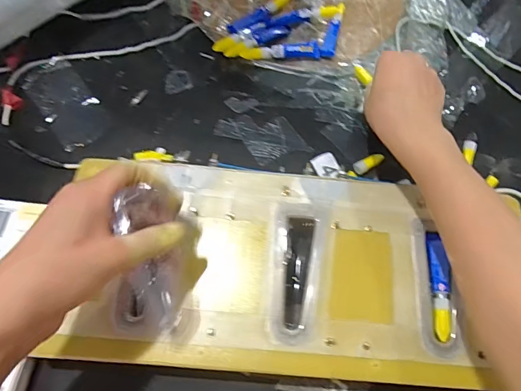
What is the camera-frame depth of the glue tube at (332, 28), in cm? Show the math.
Edge pixels: (339, 3), (327, 59)
True size parallel to the image plane ≈ 6.7 cm
Apparent size = sqrt((339 - 327)^2 + (59 - 3)^2) = 57 px
Focal length ≈ 410 px
Depth = focal length * true size / apparent size = 410 * 6.7 / 57 = 48.2 cm
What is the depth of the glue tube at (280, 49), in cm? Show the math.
Edge pixels: (239, 53), (320, 52)
True size parallel to the image plane ≈ 9.1 cm
Apparent size = sqrt((320 - 239)^2 + (53 - 52)^2) = 81 px
Depth = focal length * true size / apparent size = 410 * 9.1 / 81 = 46.1 cm
